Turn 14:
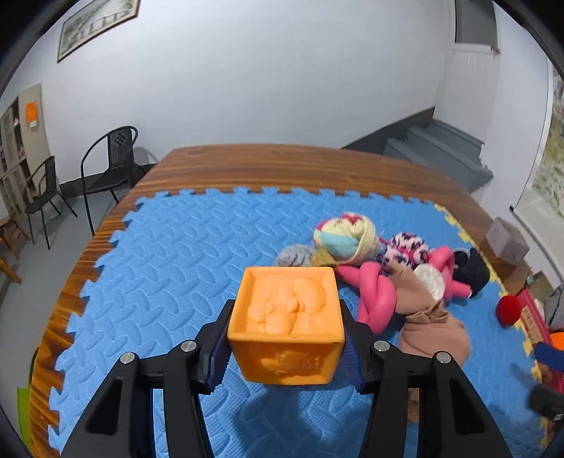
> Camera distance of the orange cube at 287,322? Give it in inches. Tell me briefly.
Approximately 3.7 inches.
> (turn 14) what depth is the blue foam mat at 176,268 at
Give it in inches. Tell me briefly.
8.2 inches.
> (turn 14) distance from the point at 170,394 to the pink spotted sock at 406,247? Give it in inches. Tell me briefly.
~9.1 inches
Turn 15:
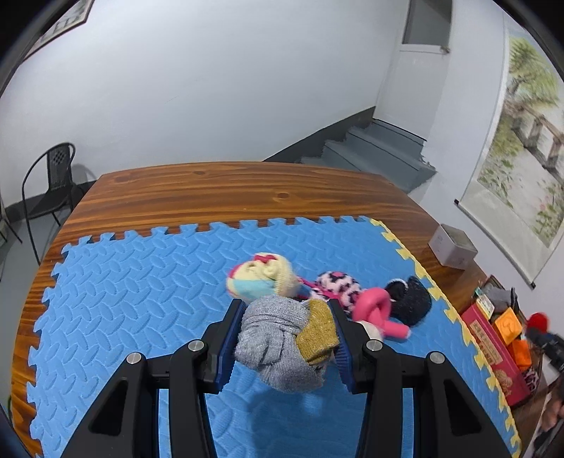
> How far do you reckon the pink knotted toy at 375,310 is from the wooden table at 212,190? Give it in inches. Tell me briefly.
They're about 15.2 inches apart.
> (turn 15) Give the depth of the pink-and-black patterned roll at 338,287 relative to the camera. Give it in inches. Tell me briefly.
It's 8.2 inches away.
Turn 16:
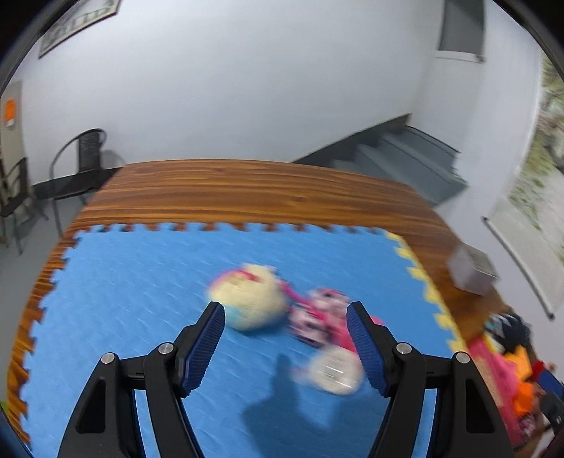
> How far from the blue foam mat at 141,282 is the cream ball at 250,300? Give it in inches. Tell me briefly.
Looks like 5.8 inches.
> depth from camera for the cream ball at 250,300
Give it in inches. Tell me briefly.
Depth: 6.7 inches.
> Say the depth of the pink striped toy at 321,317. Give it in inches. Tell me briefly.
7.2 inches.
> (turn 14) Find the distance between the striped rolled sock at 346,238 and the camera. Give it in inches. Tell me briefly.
7.6 inches.
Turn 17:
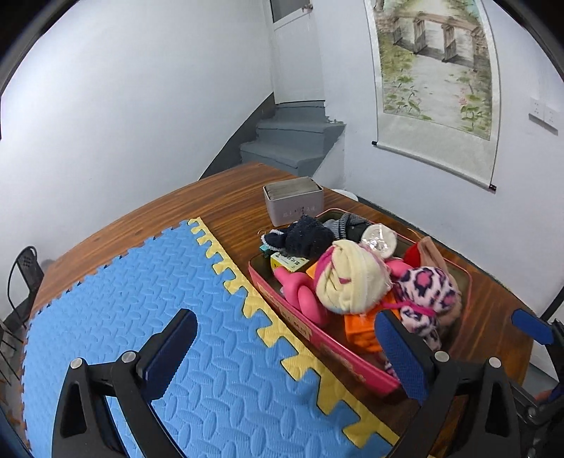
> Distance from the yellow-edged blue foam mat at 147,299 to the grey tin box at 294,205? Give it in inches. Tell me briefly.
Around 12.0 inches.
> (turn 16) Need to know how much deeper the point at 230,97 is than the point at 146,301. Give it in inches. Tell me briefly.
44.3 inches.
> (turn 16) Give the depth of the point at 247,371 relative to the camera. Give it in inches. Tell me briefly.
Its depth is about 6.6 inches.
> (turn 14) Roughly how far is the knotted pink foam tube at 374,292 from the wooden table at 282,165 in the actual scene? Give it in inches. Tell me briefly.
15.4 inches
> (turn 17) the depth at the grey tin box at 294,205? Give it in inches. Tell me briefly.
I'd say 16.0 inches.
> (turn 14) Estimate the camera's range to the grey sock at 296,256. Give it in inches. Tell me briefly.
7.2 inches.
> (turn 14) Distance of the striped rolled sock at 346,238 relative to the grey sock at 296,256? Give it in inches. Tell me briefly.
Approximately 1.9 inches.
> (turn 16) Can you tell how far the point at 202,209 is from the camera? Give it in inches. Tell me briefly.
14.5 inches from the camera.
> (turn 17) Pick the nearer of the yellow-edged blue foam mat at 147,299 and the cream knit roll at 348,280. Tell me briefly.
The cream knit roll is the nearer one.
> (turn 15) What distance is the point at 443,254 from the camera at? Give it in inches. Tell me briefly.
Around 15.0 inches.
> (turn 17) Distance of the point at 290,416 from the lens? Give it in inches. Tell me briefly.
It's roughly 5.9 inches from the lens.
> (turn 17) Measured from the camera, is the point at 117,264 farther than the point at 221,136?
No.
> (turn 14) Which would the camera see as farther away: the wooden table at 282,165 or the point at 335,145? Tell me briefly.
That would be the point at 335,145.
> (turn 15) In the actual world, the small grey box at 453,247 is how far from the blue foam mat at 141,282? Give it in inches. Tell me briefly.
My estimate is 21.2 inches.
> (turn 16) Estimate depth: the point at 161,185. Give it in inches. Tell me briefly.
Its depth is about 16.3 inches.
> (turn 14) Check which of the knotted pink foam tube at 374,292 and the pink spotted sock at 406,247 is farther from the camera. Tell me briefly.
Looks like the pink spotted sock.
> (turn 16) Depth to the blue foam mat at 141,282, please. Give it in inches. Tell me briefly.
It's roughly 8.3 inches from the lens.
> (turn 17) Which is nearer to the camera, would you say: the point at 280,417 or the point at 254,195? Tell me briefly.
The closer one is the point at 280,417.
